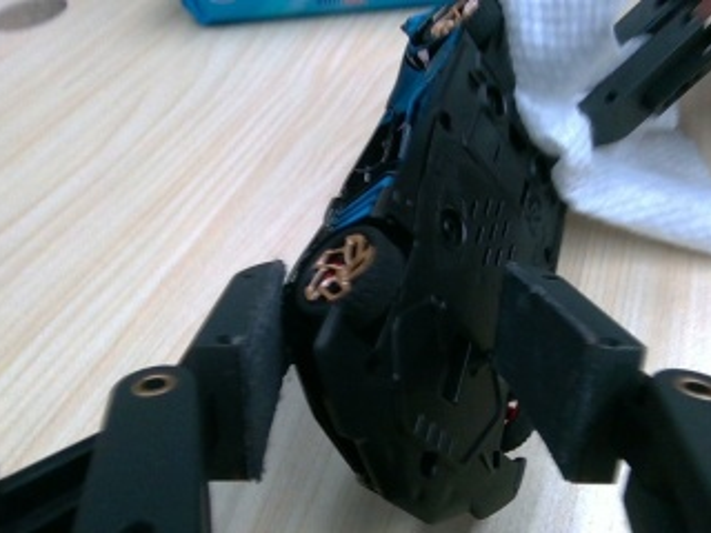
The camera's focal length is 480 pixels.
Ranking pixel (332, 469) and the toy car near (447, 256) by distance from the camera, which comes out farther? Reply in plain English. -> Of the pair pixel (332, 469) and the toy car near (447, 256), the one farther out is pixel (332, 469).
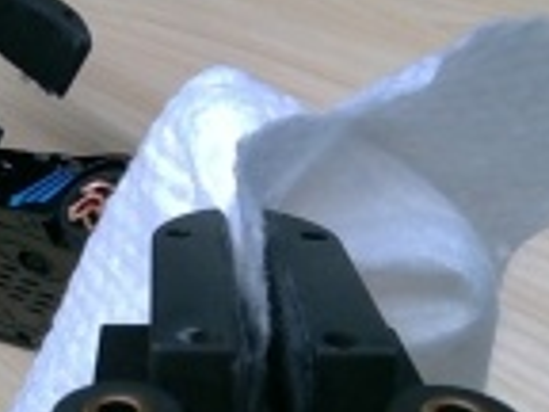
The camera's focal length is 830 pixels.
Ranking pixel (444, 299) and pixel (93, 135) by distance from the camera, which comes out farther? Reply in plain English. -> Of the pair pixel (444, 299) and pixel (93, 135), the one farther out is pixel (93, 135).
